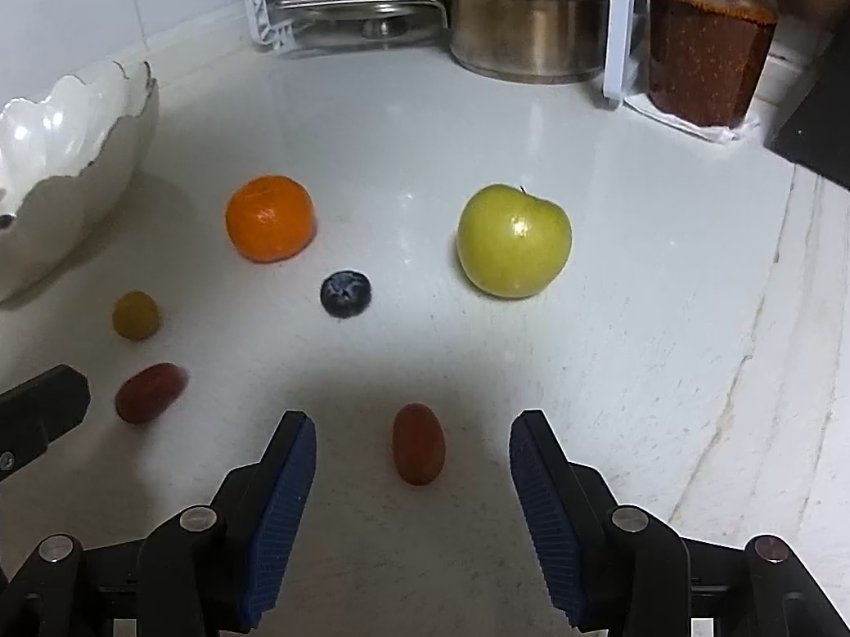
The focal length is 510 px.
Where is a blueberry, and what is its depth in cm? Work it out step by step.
Position in the image: (344, 294)
Edge pixels: (320, 294), (371, 294)
Size in the image = 371 − 320 = 51 px
Physical size ≈ 2.2 cm
Depth = focal length × physical size ÷ size in the image = 510 × 2.2 ÷ 51 = 22.0 cm
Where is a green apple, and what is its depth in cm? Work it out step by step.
Position in the image: (511, 239)
Edge pixels: (459, 222), (564, 265)
Size in the image = √((564 − 459)² + (265 − 222)²) = 113 px
Physical size ≈ 4.6 cm
Depth = focal length × physical size ÷ size in the image = 510 × 4.6 ÷ 113 = 20.8 cm
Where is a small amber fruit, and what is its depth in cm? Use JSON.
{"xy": [134, 316], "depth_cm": 20.5}
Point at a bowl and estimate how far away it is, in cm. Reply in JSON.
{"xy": [61, 158], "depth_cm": 35.2}
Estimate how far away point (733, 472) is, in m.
0.146
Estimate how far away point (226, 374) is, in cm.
19.7
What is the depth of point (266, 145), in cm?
34.2
